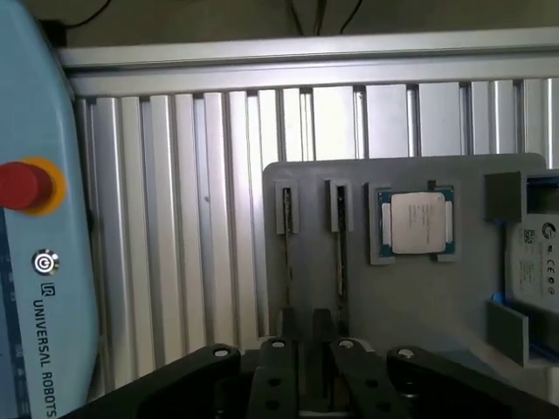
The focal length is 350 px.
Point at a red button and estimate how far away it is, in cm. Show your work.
Position in the image: (26, 185)
Edges: (26, 163), (26, 209)
Apparent size = 209 − 163 = 46 px
Actual size ≈ 2.7 cm
Distance from the camera = focal length × actual size ÷ apparent size = 350 × 2.7 ÷ 46 = 20.5 cm
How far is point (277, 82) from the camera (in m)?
0.253
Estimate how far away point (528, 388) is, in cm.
25.5
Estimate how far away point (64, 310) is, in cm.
22.3
